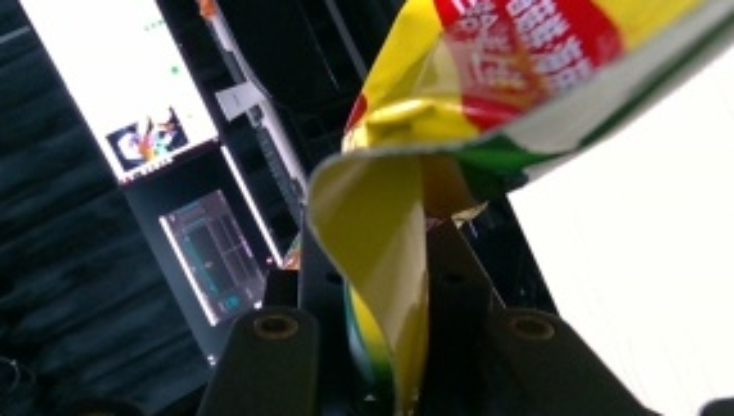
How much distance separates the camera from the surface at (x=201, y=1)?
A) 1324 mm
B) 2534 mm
A) 1324 mm
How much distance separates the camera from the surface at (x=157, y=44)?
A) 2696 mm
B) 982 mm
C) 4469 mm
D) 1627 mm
D) 1627 mm
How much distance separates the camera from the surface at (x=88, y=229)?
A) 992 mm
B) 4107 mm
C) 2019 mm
C) 2019 mm
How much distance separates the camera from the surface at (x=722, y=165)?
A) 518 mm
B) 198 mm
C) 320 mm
C) 320 mm
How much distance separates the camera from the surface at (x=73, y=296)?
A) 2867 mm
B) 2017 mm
B) 2017 mm
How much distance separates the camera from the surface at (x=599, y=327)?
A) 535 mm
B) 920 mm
A) 535 mm
